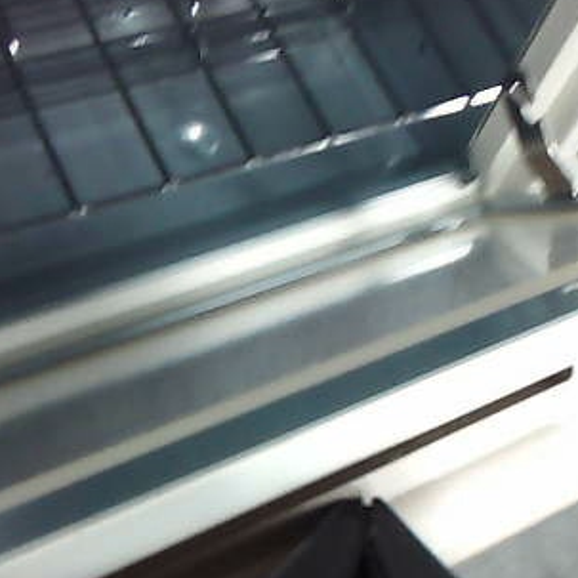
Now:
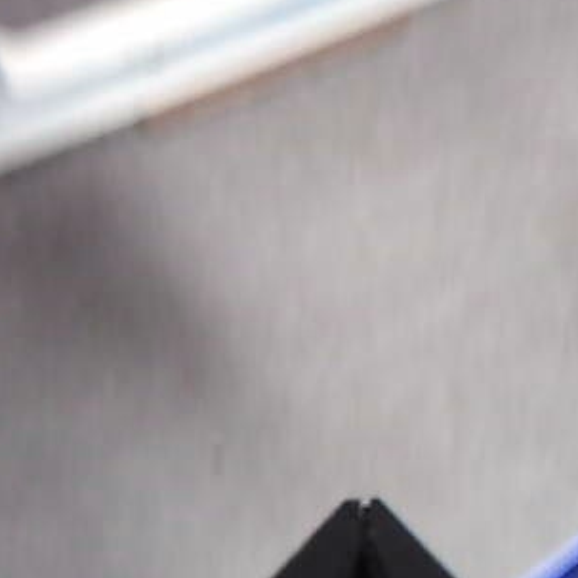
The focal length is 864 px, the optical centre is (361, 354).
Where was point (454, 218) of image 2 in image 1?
out of view
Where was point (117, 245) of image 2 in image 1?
out of view
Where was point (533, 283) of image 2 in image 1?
out of view
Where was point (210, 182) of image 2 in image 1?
out of view
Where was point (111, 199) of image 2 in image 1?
out of view
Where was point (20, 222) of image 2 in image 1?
out of view
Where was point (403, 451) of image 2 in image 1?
out of view
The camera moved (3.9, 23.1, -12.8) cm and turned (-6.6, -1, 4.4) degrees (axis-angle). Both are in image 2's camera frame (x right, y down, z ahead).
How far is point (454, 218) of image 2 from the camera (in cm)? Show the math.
In image 1: out of view, so can't triangulate
Depth ≈ 39.0 cm
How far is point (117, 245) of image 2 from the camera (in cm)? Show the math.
In image 1: out of view, so can't triangulate
Depth ≈ 36.0 cm
